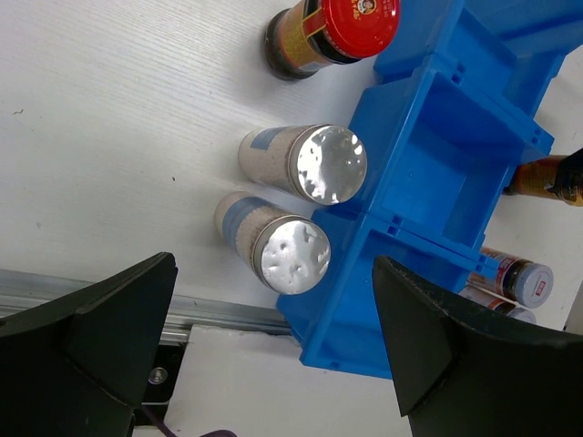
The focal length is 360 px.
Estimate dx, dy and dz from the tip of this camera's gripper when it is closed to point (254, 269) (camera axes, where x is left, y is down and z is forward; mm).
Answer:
(16, 17, 109)

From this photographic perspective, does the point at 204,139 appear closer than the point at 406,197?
Yes

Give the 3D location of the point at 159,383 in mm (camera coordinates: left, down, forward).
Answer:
(137, 178, 391)

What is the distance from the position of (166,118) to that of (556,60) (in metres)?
0.484

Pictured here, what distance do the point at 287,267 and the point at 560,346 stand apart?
212 millimetres

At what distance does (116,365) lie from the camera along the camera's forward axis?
0.332ft

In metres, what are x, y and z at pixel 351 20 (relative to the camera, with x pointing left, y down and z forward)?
(-0.047, -0.141, 0.249)

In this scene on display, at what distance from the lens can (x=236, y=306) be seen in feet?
1.366

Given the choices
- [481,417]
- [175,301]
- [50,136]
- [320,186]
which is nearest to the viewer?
[481,417]

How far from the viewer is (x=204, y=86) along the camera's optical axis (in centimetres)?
35.0

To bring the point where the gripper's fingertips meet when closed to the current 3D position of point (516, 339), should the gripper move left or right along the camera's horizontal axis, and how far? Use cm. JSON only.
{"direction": "right", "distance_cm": 4.7}

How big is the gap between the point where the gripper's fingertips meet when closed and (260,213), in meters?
0.143

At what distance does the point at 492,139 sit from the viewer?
0.411 meters

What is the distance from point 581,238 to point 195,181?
0.706 m

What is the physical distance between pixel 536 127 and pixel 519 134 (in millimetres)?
28

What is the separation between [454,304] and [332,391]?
1.505ft

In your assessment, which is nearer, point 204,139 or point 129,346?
point 129,346

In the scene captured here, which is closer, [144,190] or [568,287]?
[144,190]

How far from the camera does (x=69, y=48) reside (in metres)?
0.302

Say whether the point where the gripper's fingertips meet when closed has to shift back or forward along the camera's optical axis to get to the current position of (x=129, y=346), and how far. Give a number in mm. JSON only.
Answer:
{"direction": "back", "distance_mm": 40}

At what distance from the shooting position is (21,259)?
322mm

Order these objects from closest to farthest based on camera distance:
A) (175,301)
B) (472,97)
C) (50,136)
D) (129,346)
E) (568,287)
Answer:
(129,346) → (50,136) → (472,97) → (175,301) → (568,287)

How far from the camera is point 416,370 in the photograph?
0.324ft

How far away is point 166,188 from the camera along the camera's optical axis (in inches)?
14.03

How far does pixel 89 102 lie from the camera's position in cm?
31.6

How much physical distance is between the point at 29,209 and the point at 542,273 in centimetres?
59.7

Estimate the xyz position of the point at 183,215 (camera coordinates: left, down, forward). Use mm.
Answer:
(104, -7, 369)
